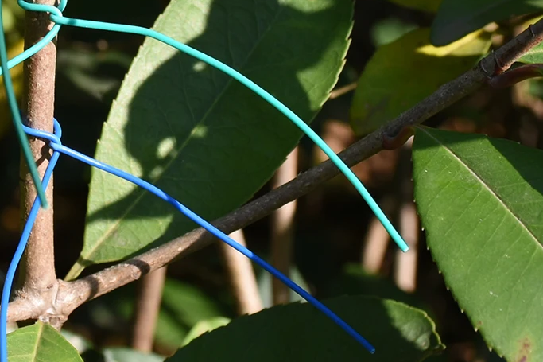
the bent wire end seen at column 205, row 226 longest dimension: 10cm
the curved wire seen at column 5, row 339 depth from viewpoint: 35cm
